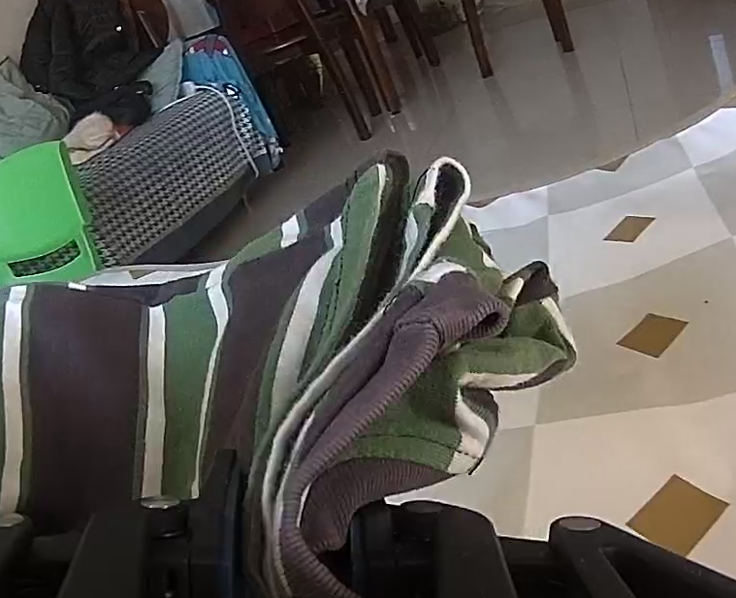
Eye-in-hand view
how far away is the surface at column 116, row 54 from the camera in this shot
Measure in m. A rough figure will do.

2.11 m

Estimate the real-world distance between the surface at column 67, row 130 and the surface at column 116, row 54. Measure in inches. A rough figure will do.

13 in

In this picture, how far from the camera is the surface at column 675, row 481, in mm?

359 mm

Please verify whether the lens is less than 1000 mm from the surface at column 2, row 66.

No

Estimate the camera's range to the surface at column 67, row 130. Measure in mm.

1983 mm

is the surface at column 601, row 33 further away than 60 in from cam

Yes

